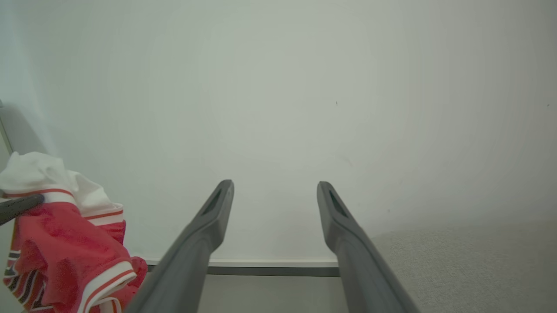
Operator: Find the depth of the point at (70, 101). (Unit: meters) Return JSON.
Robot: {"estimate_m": 0.679}
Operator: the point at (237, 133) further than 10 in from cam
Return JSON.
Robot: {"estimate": true}
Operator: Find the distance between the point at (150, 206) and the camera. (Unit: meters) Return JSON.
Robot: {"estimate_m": 0.768}
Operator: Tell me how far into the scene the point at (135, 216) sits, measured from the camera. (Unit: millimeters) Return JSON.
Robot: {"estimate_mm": 792}
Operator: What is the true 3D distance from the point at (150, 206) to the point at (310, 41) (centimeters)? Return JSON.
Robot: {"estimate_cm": 74.7}
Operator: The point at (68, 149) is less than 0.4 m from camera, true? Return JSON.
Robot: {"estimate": false}
